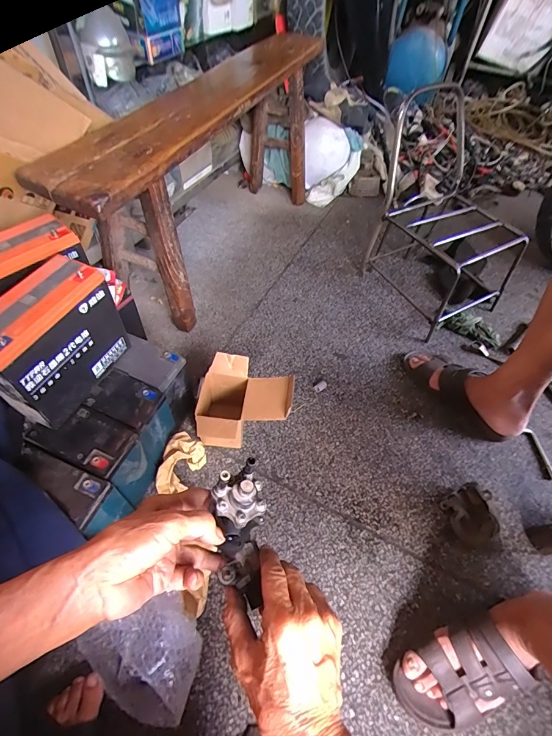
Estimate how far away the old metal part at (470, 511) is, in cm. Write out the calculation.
Endpoints: (459, 487), (487, 543)
Actual span ≈ 10.8 cm
Span in pixels = √((487 − 459)² + (543 − 487)²) = 63 px
Focal length ≈ 360 px
Distance = focal length × actual span / span in pixels = 360 × 10.8 / 63 = 61.7 cm
